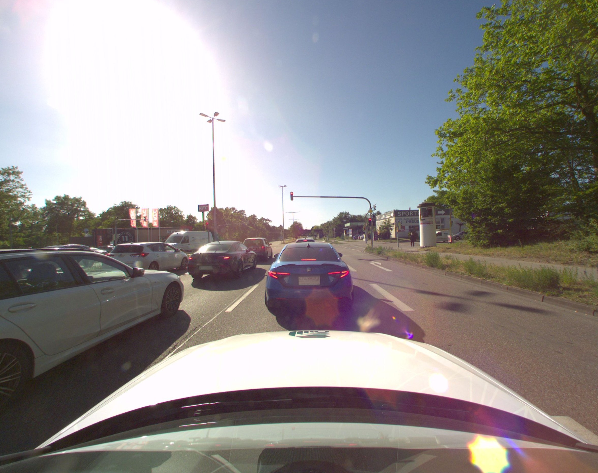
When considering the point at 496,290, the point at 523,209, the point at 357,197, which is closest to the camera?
the point at 496,290

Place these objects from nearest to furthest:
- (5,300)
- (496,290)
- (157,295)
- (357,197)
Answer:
(5,300), (157,295), (496,290), (357,197)

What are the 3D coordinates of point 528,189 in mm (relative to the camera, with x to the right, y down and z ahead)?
(12475, -2522, 13073)

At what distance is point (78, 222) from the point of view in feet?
268

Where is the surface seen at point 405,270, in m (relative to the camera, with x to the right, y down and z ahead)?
(4.79, 1.51, 10.96)

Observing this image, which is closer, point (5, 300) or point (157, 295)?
point (5, 300)

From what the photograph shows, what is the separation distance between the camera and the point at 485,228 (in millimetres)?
14189

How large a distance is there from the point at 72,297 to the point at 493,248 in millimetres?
17706

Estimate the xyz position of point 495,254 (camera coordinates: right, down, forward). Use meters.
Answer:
(10.31, 0.95, 12.69)

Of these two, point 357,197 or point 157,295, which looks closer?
point 157,295

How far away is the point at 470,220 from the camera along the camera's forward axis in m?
15.2

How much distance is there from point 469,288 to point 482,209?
1015 centimetres

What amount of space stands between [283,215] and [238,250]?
5209 centimetres

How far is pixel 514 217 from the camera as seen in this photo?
42.0ft

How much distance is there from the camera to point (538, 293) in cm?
574

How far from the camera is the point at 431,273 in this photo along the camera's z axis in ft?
33.1

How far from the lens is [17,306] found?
2441mm

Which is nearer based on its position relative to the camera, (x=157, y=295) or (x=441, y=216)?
(x=157, y=295)

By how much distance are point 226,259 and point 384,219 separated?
58.7 m

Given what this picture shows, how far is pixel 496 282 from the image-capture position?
23.4ft

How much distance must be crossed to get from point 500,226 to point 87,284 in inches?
700

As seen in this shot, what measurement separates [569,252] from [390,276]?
25.4 ft

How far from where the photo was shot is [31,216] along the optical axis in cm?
2293
